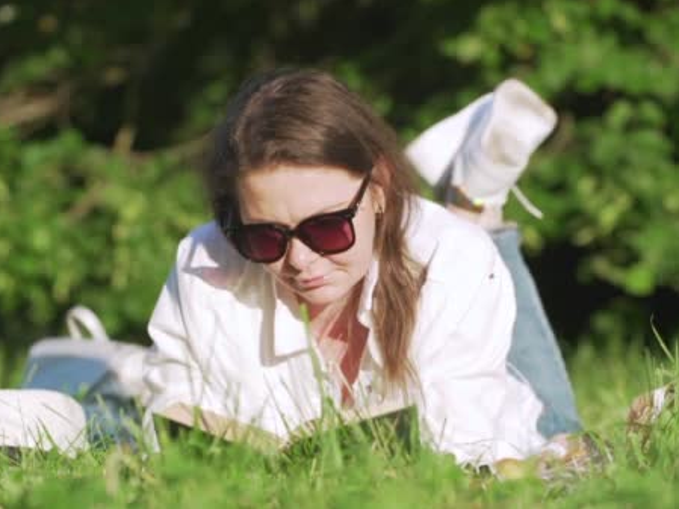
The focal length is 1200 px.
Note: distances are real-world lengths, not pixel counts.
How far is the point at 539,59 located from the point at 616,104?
42 cm

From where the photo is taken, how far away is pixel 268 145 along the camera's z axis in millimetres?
2436

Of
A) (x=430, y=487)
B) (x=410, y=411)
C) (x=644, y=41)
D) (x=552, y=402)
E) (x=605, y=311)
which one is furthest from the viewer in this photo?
(x=605, y=311)

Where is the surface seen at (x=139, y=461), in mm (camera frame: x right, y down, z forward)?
(-349, 362, 2095)

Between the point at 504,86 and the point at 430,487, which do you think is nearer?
the point at 430,487

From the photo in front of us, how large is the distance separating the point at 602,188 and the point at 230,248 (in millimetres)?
2908

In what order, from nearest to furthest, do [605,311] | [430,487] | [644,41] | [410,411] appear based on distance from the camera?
[430,487]
[410,411]
[644,41]
[605,311]

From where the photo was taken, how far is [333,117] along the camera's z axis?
2535 mm

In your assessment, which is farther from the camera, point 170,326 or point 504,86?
point 504,86

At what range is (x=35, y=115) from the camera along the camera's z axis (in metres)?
6.36

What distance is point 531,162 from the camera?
5453 mm

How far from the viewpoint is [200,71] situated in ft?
21.1

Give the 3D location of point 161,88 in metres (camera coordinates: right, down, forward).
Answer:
(-0.98, -0.91, 6.57)

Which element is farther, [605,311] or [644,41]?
[605,311]

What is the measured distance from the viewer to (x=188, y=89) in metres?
6.47

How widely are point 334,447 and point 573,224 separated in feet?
11.8

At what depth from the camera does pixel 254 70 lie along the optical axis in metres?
6.28

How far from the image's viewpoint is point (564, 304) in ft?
23.3

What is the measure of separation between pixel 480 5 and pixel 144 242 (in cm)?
181

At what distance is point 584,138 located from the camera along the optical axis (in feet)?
17.9

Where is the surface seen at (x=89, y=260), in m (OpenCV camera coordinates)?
(-1.16, 0.03, 5.59)

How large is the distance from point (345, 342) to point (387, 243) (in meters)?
0.28

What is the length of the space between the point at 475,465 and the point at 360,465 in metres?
0.30
